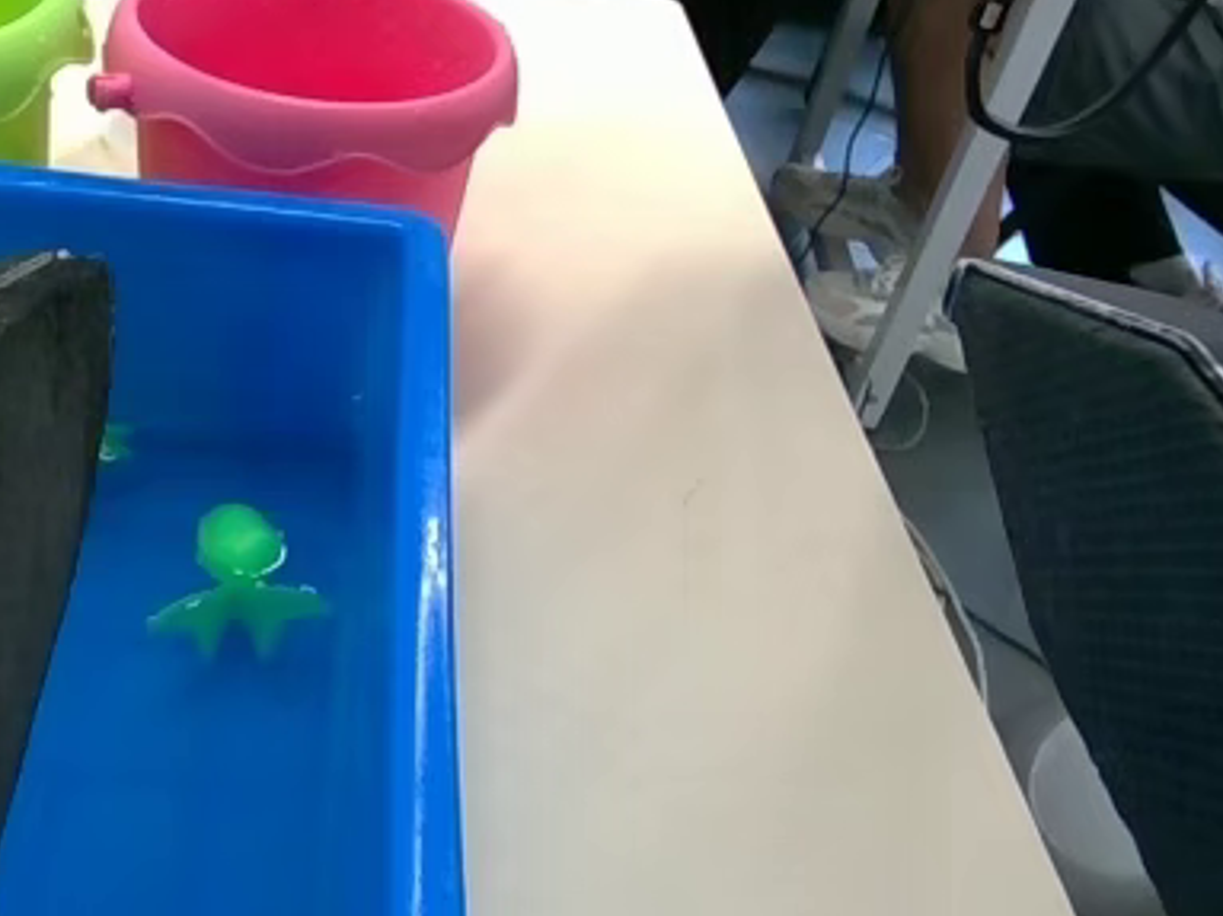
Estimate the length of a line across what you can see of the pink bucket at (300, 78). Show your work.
True span: about 11.1 cm
Endpoints: (109, 38), (509, 123)
Apparent span = sqrt((509 - 109)^2 + (123 - 38)^2) = 409 px
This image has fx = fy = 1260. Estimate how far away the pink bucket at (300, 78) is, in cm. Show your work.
Depth = focal length * true span / apparent span = 1260 * 11.1 / 409 = 34.2 cm
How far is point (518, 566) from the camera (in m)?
0.330
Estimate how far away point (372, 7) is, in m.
0.383
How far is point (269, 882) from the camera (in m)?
0.229
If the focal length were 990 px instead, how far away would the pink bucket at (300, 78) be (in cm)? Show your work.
Depth = focal length * true span / apparent span = 990 * 11.1 / 409 = 26.9 cm
